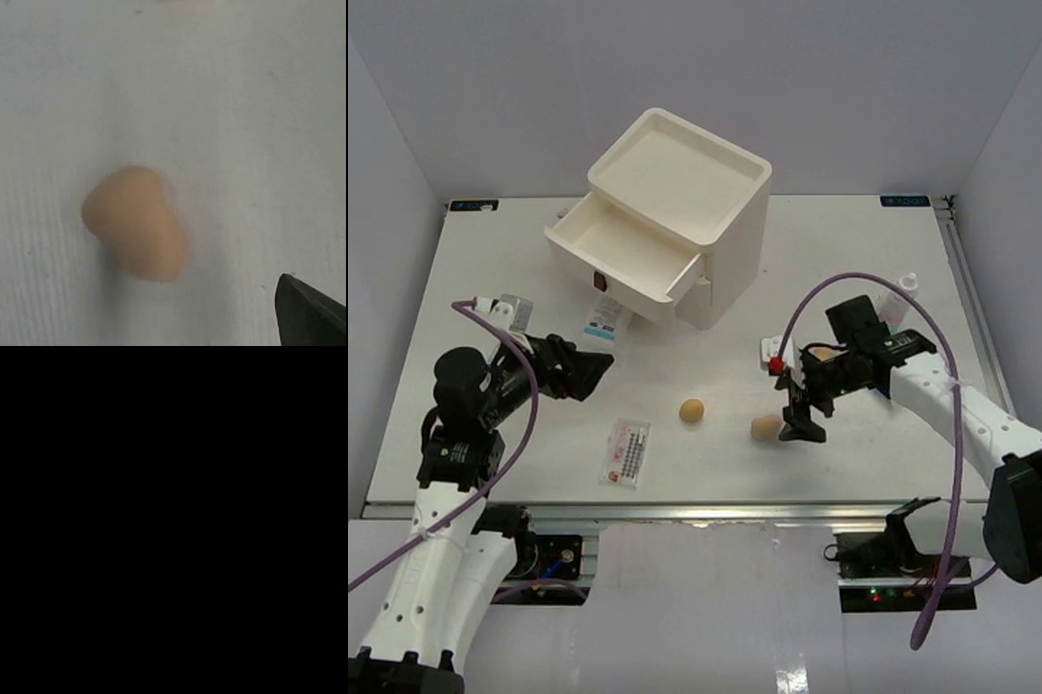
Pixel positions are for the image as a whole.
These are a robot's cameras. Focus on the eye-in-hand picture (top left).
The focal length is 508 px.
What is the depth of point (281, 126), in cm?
24.8
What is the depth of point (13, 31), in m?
0.25
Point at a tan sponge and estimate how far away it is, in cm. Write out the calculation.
Location: (138, 225)
Endpoints: (107, 177), (175, 279)
Size in the image = √((175 − 107)² + (279 − 177)²) = 123 px
Real size ≈ 5.6 cm
Depth = focal length × real size / size in the image = 508 × 5.6 / 123 = 23.1 cm
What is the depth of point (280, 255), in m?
0.25
